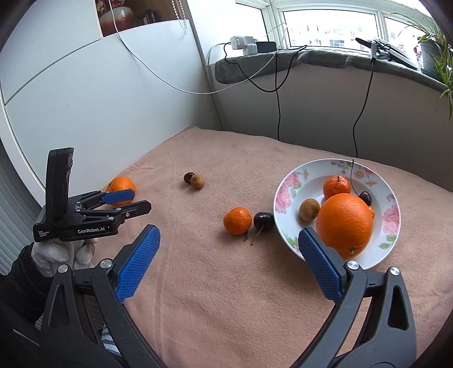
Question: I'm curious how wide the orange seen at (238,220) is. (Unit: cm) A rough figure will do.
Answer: 4 centimetres.

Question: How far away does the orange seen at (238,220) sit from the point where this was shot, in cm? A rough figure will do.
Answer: 21 centimetres.

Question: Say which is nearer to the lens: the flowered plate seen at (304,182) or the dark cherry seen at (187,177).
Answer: The flowered plate.

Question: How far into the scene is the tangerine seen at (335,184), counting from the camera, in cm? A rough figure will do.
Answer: 20 centimetres.

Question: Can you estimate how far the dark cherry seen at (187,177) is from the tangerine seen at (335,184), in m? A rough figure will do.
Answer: 0.26 metres.

